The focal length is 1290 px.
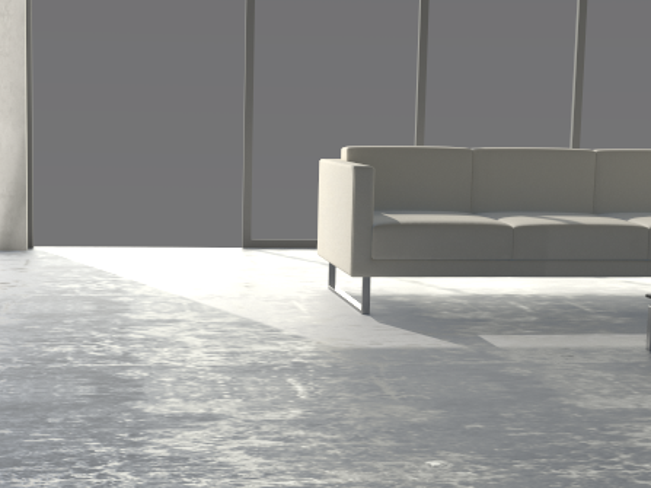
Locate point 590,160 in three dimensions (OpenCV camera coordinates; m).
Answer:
(1.18, -0.37, 5.89)

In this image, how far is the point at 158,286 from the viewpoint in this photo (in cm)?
587

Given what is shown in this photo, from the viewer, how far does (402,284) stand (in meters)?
6.13

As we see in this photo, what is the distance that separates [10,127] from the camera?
7.16 metres

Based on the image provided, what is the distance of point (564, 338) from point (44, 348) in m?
1.86

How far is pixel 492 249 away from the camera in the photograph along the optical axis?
5220mm

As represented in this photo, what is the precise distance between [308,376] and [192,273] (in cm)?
256

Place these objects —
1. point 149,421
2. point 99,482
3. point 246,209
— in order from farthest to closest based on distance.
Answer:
1. point 246,209
2. point 149,421
3. point 99,482

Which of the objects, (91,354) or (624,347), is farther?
(624,347)

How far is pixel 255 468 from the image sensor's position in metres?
2.88

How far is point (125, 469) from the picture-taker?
283 cm

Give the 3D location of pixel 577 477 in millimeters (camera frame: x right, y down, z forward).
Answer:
(558, 518, 2889)

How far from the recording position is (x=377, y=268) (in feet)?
16.9

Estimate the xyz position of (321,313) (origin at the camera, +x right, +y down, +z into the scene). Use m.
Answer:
(-0.02, 0.28, 5.17)

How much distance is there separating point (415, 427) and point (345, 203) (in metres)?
2.05

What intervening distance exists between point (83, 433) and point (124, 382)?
24.3 inches

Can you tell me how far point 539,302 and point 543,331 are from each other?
2.59 ft

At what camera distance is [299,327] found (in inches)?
190

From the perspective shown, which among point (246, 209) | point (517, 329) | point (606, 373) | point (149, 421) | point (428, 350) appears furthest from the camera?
point (246, 209)

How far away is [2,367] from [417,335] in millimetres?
1545

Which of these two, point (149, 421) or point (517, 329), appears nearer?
point (149, 421)

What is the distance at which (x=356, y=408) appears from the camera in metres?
3.50

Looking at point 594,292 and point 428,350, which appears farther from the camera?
point 594,292
